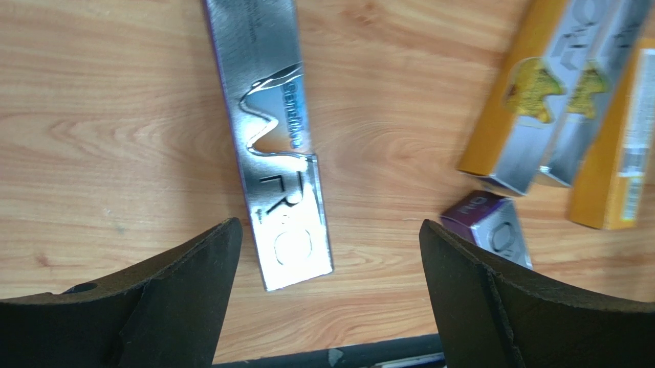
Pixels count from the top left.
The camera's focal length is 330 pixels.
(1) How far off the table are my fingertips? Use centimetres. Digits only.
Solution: 10.4
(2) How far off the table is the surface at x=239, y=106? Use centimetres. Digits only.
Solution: 3.8
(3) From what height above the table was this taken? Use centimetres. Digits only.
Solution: 23.8
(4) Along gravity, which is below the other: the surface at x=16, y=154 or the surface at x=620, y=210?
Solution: surface at x=16, y=154
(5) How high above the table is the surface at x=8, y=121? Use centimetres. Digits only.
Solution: 0.0
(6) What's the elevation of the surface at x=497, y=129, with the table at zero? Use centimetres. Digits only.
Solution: 2.7
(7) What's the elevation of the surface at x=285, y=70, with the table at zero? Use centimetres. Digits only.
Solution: 3.9
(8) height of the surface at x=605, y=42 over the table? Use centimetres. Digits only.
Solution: 4.1
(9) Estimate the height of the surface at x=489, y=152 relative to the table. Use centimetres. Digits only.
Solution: 2.9
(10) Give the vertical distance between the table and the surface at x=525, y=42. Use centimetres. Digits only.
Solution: 1.9
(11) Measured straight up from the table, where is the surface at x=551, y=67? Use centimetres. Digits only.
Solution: 3.9
